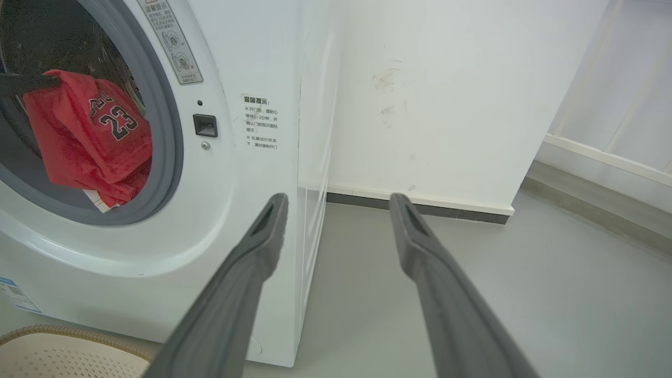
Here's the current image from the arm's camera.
what depth is the washing machine at 247,210 at
=> 29.3 centimeters
what depth is the jersey at 89,136 at
=> 28.6 centimeters
what depth is the point at 217,158 at
=> 28.4 centimeters
what depth is the basket at 63,352 at
=> 39.4 centimeters
what depth is the white wall at 445,104 at
=> 78.3 centimeters
